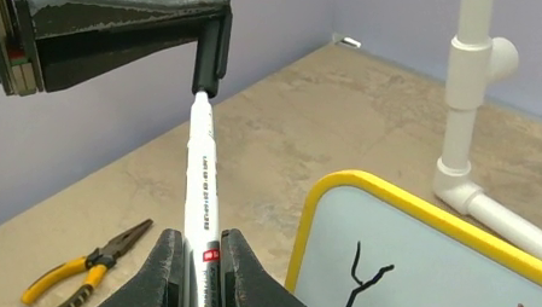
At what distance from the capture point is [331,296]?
0.781 feet

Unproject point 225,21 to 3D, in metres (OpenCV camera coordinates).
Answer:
(-0.020, -0.054, 0.220)

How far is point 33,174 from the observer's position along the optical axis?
638 millimetres

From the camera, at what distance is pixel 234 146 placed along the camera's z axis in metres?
0.691

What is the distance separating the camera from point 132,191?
0.634m

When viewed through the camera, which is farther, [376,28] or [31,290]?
[376,28]

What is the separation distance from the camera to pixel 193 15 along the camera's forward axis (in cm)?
21.2

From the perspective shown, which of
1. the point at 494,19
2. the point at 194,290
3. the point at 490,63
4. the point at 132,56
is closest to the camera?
the point at 194,290

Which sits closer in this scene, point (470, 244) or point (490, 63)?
point (470, 244)

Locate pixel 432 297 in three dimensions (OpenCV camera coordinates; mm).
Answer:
(61, 55, 204)

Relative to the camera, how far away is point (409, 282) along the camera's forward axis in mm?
209

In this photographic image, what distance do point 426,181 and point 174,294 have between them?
1.803 ft

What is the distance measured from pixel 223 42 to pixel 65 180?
1.737 ft

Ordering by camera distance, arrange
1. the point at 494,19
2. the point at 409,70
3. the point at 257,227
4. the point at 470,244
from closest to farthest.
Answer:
the point at 470,244 → the point at 257,227 → the point at 494,19 → the point at 409,70

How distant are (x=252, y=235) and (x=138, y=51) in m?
0.374

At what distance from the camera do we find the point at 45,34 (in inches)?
7.22

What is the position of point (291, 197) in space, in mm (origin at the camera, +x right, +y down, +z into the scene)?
(22, 51, 609)

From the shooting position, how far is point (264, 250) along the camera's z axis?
549 mm

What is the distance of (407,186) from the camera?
612 millimetres

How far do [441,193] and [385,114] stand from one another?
0.580 ft

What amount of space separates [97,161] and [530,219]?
522mm

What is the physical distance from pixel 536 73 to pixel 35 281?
2.142 ft

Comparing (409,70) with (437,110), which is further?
(409,70)
